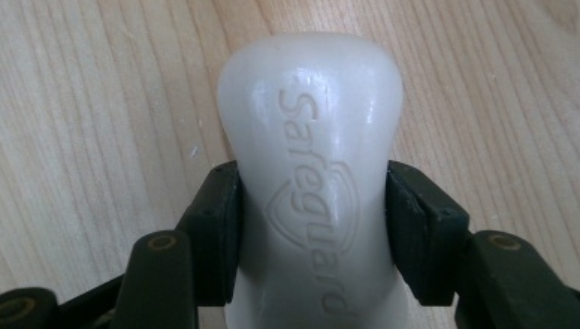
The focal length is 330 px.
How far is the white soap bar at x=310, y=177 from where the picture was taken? 7.8 cm
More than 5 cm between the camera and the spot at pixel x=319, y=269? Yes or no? yes
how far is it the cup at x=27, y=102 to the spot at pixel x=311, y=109 I don't see the cup anywhere in the frame.
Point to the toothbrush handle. I can't see the toothbrush handle here.
